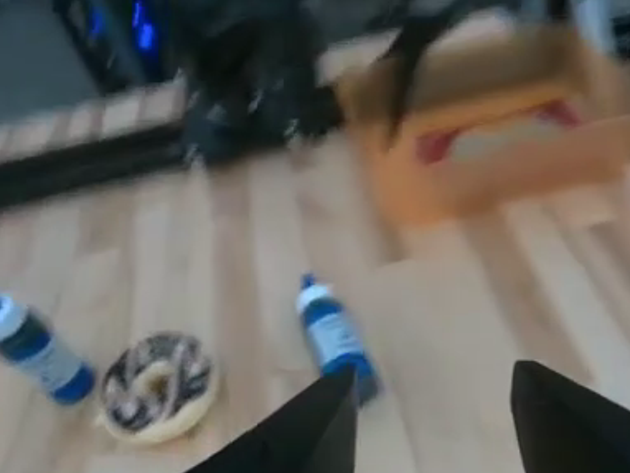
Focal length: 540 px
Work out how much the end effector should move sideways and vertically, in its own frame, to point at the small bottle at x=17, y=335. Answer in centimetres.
25.5 centimeters left; 8.9 centimeters down
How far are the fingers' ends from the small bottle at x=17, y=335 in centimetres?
approx. 34.7 centimeters
